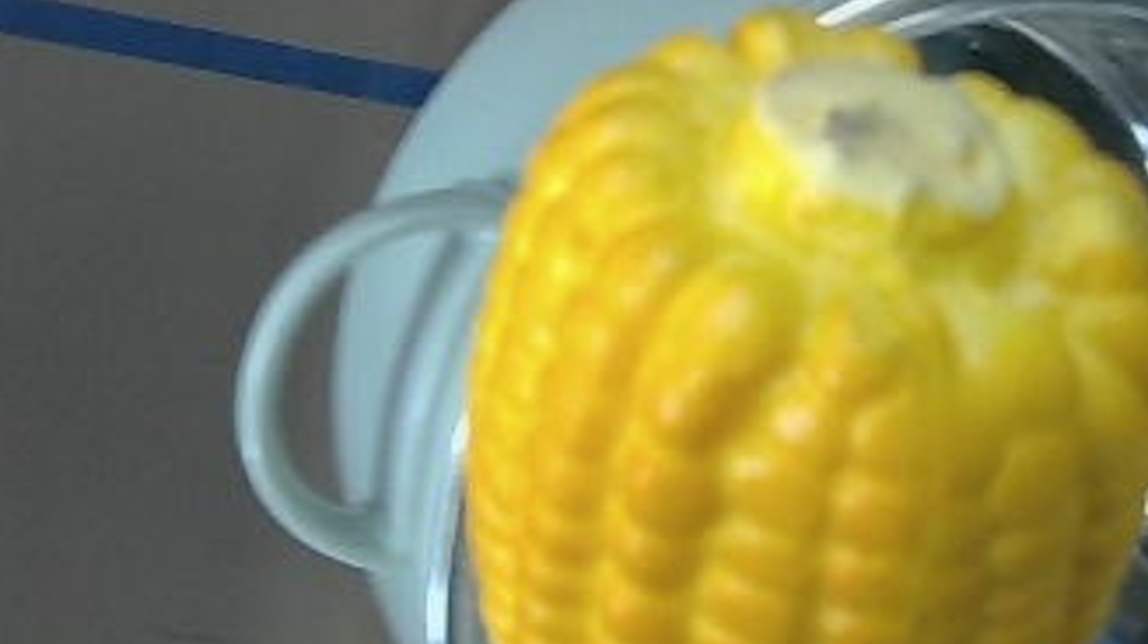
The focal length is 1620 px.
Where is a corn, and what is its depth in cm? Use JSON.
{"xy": [838, 330], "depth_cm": 10.2}
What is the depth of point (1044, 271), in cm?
10.8
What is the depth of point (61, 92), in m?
0.376
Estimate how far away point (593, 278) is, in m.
0.109
